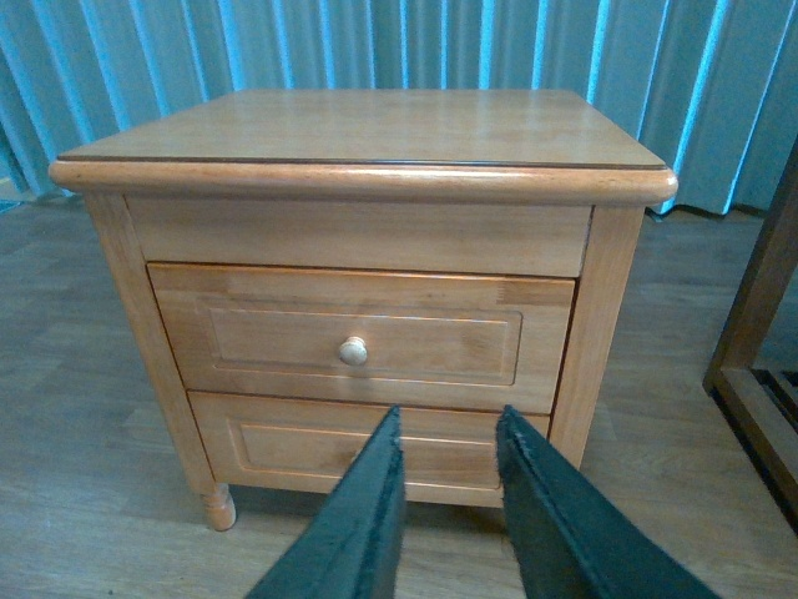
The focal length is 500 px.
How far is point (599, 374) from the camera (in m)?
0.44
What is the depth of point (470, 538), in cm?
63.4
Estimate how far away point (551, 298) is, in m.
0.40
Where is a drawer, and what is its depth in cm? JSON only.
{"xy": [453, 342], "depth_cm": 43.9}
